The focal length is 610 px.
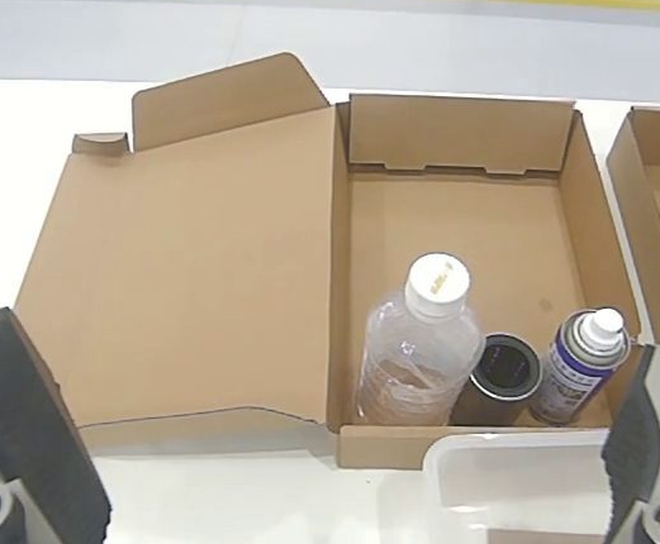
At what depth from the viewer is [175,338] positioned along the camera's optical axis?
0.45m

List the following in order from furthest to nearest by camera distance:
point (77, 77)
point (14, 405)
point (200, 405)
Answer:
1. point (77, 77)
2. point (200, 405)
3. point (14, 405)

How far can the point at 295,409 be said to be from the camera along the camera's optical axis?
1.247 ft

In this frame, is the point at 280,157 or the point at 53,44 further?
the point at 53,44

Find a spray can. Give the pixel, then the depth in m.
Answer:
(582,356), 0.369 m

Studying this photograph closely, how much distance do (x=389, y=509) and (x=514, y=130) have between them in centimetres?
35.3

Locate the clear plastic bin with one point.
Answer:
(499,447)

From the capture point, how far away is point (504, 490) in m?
0.40

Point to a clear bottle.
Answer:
(419, 343)

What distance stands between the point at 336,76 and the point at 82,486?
203.3cm

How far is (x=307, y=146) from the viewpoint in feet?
1.74

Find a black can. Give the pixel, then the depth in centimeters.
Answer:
(503,368), 40.1 centimeters

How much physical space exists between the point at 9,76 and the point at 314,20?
3.499ft

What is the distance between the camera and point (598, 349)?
1.193ft

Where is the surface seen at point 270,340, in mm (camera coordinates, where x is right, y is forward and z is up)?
(-41, 419, -48)

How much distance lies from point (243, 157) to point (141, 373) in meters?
0.22

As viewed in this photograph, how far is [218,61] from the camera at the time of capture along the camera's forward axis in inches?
82.16

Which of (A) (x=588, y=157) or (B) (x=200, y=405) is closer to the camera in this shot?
(B) (x=200, y=405)

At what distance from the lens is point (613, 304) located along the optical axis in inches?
17.91

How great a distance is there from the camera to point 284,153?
534 millimetres

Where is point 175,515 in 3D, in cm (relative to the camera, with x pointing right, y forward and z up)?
(-10.6, 40.4, -16.7)
